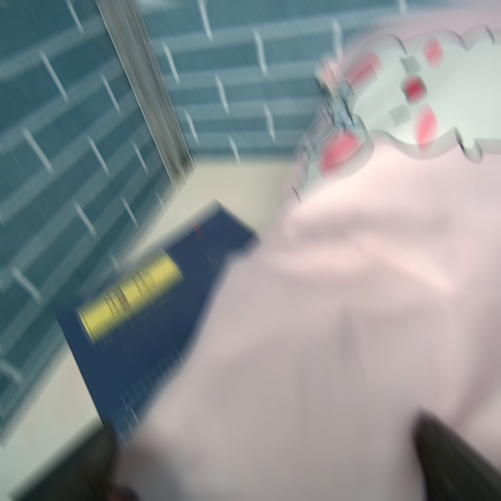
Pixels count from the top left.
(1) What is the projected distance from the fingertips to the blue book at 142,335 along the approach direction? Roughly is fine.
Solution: 13 centimetres
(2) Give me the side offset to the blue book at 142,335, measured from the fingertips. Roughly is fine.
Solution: 11 centimetres left
